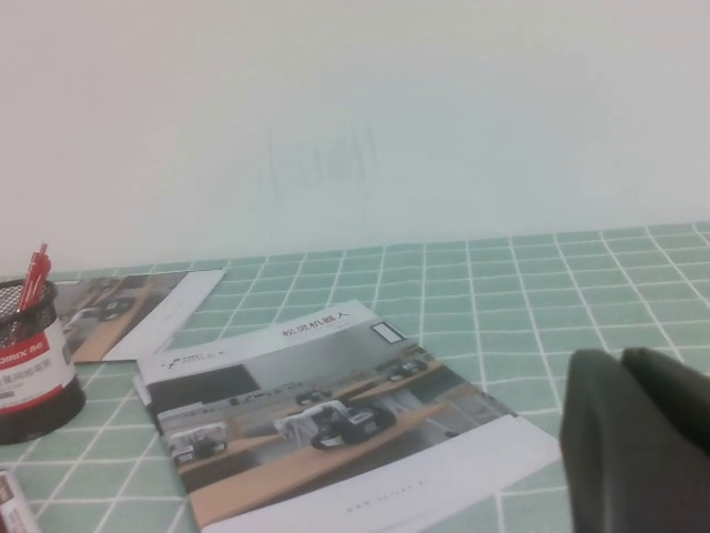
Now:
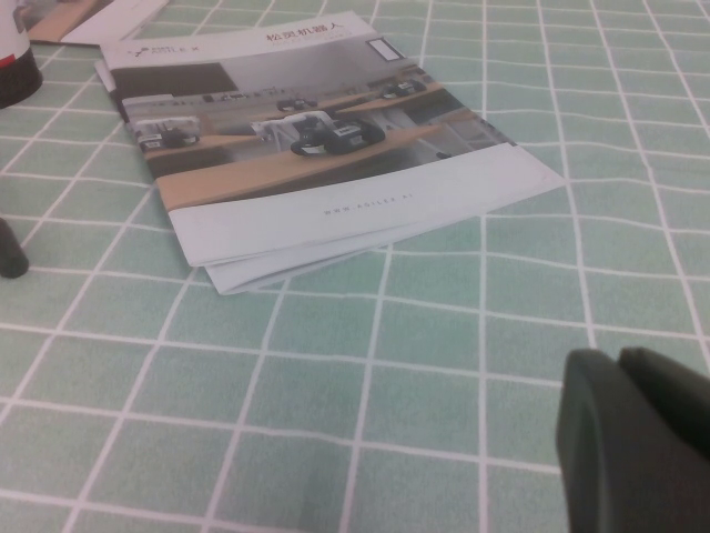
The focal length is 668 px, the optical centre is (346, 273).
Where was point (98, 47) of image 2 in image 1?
[135, 361]
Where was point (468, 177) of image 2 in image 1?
[478, 454]
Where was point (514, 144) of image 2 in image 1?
[515, 415]
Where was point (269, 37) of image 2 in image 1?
[284, 332]
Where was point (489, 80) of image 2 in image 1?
[484, 351]
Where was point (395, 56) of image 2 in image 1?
[397, 337]
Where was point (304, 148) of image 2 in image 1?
[323, 441]
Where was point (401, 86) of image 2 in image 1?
[405, 366]
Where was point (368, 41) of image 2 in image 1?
[372, 326]
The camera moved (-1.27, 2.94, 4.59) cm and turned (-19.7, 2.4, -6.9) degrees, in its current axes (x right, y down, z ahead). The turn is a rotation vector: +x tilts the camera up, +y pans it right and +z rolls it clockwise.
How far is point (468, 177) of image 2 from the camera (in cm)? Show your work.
In image 1: (478, 454)
Lens distortion: small
Corrected for the turn = (478, 454) rotated by (19.7, -2.4, 6.9) degrees = (437, 232)
Disparity in y = 232 - 177 = 55 px
Pixels from centre = 232 - 273 = -41 px
Depth = (focal length * move down - pixels from centre * move ahead) / disparity = (668 * 2.94 - (-41) * 4.59) / 55 = (1963.92 - (-188.19)) / 55 = 2152.11 / 55 = 39.1 cm
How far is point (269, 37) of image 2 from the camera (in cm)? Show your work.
In image 1: (284, 332)
Lens distortion: small
Corrected for the turn = (284, 332) rotated by (19.7, -2.4, 6.9) degrees = (260, 88)
Disparity in y = 88 - 37 = 51 px
Pixels from centre = 88 - 273 = -185 px
Depth = (focal length * move down - pixels from centre * move ahead) / disparity = (668 * 2.94 - (-185) * 4.59) / 51 = (1963.92 - (-849.15)) / 51 = 2813.07 / 51 = 55.2 cm
